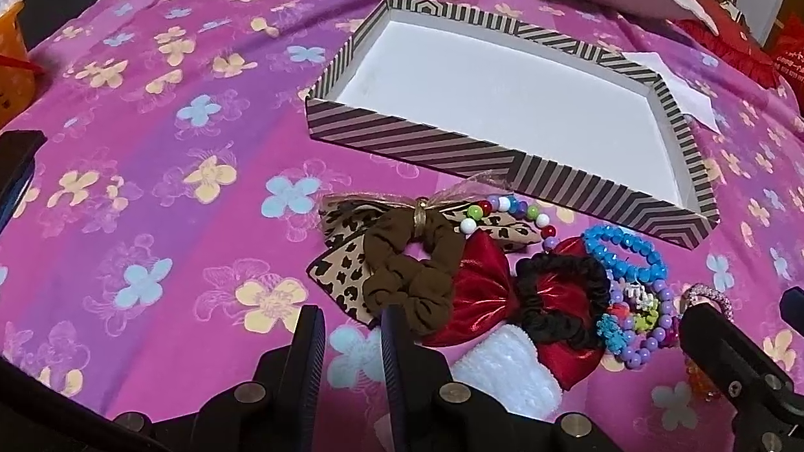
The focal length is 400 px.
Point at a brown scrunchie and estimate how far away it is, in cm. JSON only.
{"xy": [420, 287], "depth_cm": 17.9}
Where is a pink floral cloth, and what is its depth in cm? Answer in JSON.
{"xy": [144, 272], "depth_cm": 22.1}
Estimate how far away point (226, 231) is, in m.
0.242
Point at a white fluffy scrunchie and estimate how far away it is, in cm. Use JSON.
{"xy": [503, 366], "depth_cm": 15.4}
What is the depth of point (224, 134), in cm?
29.8
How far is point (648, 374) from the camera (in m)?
0.182
